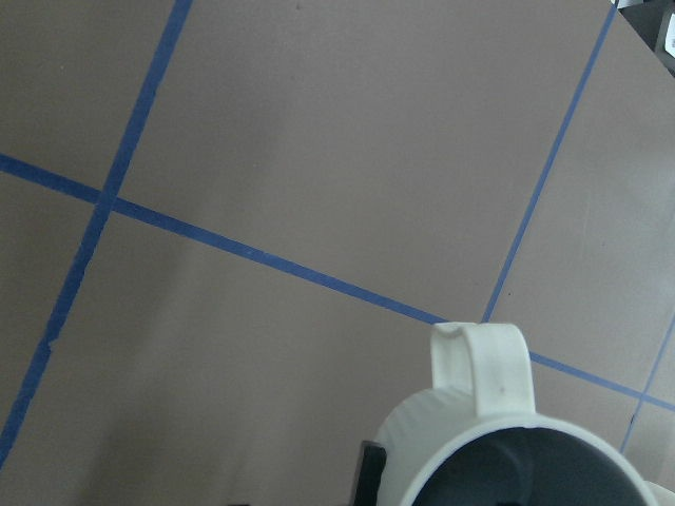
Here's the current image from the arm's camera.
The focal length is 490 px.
From the image, the width of the handle at (481, 361) is estimated at 3.0 centimeters.
